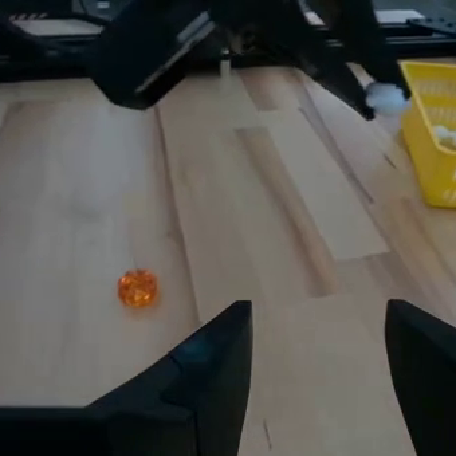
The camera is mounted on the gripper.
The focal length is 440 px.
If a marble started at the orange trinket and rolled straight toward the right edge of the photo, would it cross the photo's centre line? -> Yes.
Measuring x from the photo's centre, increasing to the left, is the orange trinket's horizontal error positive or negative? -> Positive.
